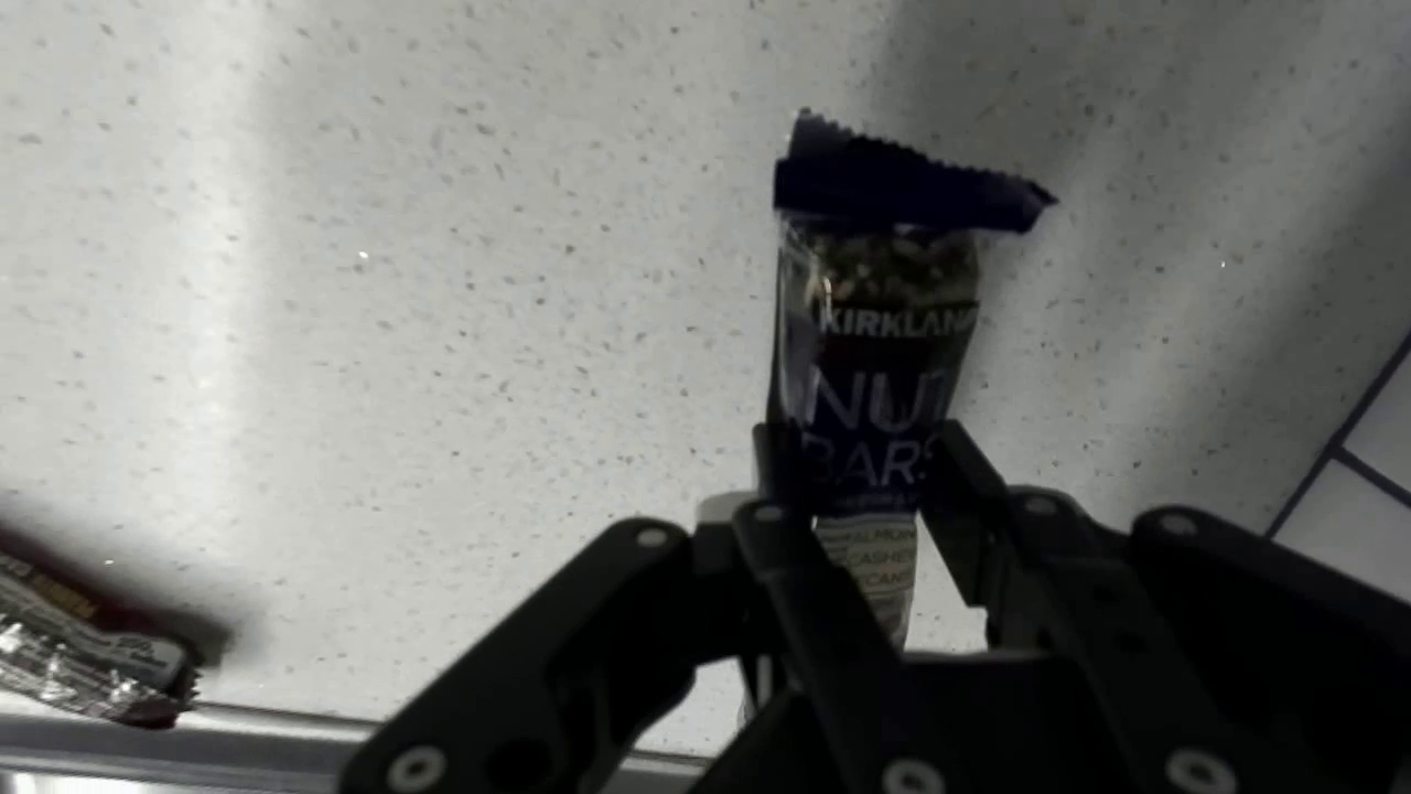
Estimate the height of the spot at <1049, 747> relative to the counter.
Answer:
0.169 metres
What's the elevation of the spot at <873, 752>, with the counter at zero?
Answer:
0.173 metres
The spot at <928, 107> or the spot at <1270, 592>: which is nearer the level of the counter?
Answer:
the spot at <928, 107>
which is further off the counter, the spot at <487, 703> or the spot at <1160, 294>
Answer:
the spot at <487, 703>
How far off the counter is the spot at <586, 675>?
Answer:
0.148 metres
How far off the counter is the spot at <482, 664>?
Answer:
0.149 metres
